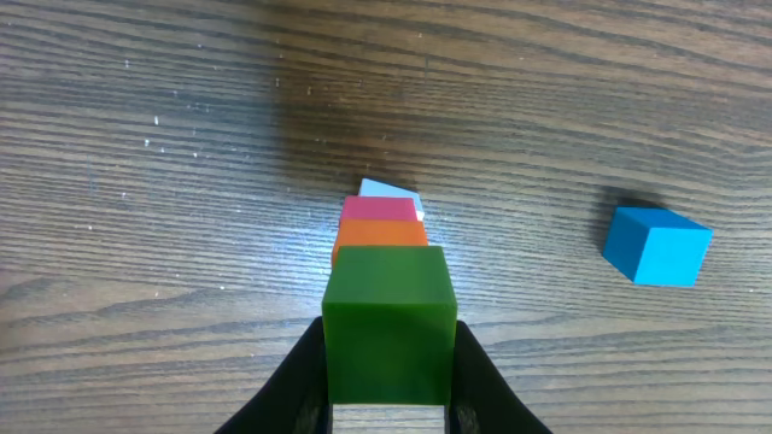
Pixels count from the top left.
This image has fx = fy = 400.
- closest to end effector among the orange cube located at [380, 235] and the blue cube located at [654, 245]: orange cube
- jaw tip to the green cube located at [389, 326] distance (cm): 2.6
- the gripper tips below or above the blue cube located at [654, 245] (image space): below
